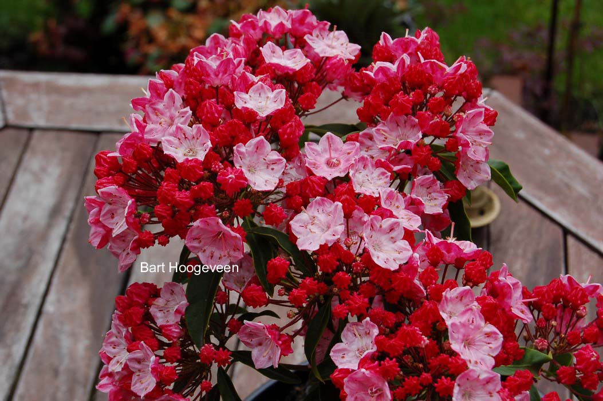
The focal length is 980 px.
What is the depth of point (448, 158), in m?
0.482
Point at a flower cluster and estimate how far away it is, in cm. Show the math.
Pixel: (216, 137)
Edge pixels: (110, 248), (322, 22)
Size in pixels = sqrt((322 - 110)**2 + (248 - 22)**2) = 310 px
Actual size ~ 14.3 cm
Distance = focal length * actual size / size in pixels = 980 * 14.3 / 310 = 45.2 cm
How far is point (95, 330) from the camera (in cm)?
66.3
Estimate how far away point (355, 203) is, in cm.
43.7
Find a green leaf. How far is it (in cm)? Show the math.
Pixel: (316, 334)
Edge pixels: (314, 375), (325, 299)
Size in pixels = sqrt((325 - 314)**2 + (375 - 299)**2) = 77 px
Actual size ~ 3.5 cm
Distance = focal length * actual size / size in pixels = 980 * 3.5 / 77 = 44.5 cm
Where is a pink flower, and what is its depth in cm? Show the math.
Pixel: (475, 339)
Edge pixels: (457, 318), (493, 366)
Size in pixels = sqrt((493 - 457)**2 + (366 - 318)**2) = 60 px
Actual size ~ 2.5 cm
Distance = focal length * actual size / size in pixels = 980 * 2.5 / 60 = 40.8 cm
